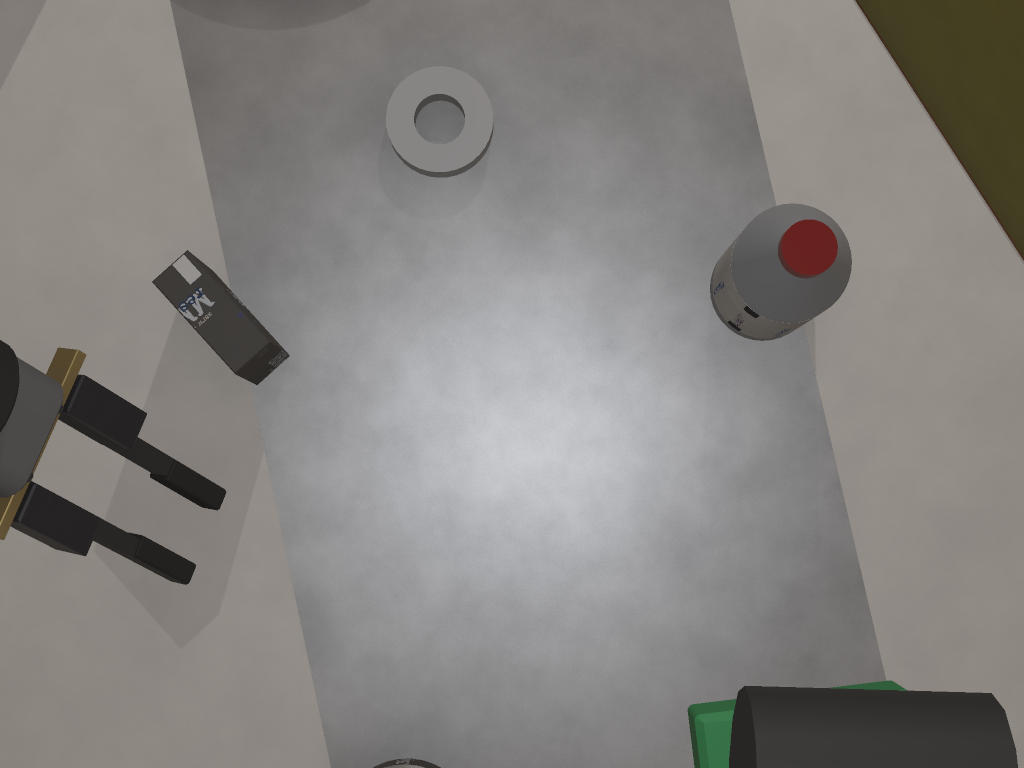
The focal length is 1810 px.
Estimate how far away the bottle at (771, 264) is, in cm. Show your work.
Actual size ≈ 6.4 cm
Opposite edges: (740, 233), (820, 313)
Size in the image = √((820 - 740)² + (313 - 233)²) = 113 px
Distance from the camera = focal length · actual size / size in the image = 1810 · 6.4 / 113 = 102.5 cm
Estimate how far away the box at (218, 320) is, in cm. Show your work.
Actual size ≈ 3.1 cm
Opposite edges: (201, 336), (240, 301)
Size in the image = √((240 - 201)² + (336 - 301)²) = 52 px
Distance from the camera = focal length · actual size / size in the image = 1810 · 3.1 / 52 = 107.9 cm
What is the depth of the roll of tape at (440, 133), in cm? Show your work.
Actual size ≈ 7.0 cm
Opposite edges: (440, 66), (440, 177)
Size in the image = 177 - 66 = 111 px
Distance from the camera = focal length · actual size / size in the image = 1810 · 7.0 / 111 = 114.1 cm
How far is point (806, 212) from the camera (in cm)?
100.8
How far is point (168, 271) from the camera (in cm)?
104.9
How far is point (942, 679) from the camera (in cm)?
112.7
